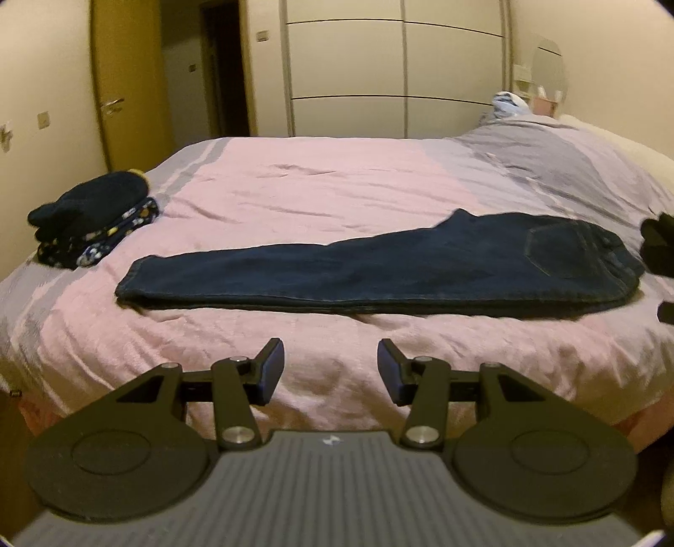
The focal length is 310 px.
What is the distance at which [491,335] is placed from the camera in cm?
32.7

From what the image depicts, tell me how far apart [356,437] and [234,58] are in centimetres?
328.7

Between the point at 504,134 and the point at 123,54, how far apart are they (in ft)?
7.009

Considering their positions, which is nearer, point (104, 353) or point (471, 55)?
point (104, 353)

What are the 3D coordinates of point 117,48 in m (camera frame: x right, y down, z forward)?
(-1.282, -1.317, 1.176)

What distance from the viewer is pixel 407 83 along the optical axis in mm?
1894

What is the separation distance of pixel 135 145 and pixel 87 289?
63.38 inches

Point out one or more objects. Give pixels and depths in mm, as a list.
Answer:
- bed (337,185): 825 mm

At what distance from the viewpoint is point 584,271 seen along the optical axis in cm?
40.9

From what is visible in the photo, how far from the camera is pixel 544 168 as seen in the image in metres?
0.860

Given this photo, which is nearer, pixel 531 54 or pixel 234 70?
pixel 531 54

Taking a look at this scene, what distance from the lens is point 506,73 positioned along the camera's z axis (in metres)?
1.769

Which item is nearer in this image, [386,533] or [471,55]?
[386,533]

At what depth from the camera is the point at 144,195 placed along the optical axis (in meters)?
0.687

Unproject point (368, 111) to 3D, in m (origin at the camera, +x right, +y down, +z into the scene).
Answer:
(0.250, -1.106, 2.010)

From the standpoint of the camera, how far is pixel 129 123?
1481 mm

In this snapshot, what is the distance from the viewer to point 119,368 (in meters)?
0.304

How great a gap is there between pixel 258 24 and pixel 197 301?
7.026 ft
